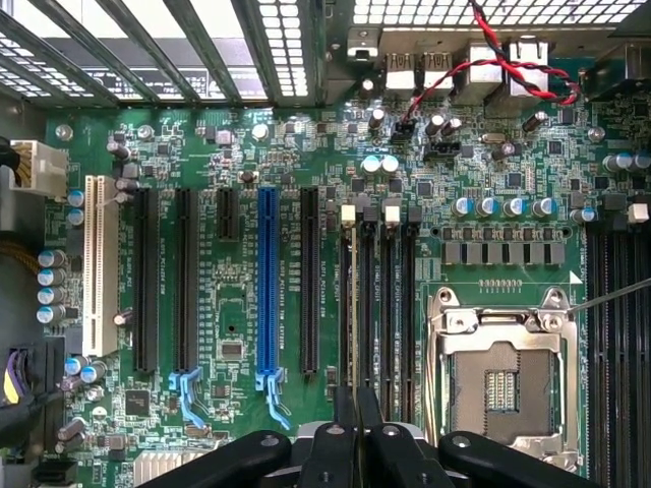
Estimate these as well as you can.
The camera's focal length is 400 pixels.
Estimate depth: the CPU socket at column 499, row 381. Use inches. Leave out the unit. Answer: 7.8
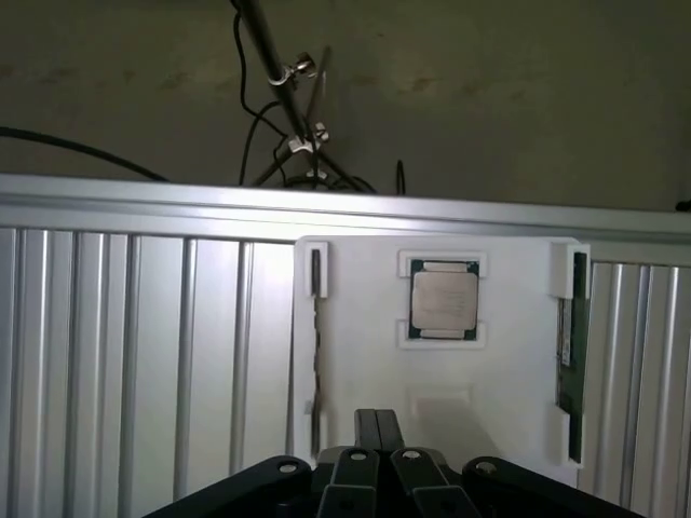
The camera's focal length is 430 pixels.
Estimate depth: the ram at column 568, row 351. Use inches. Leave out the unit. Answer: 10.8
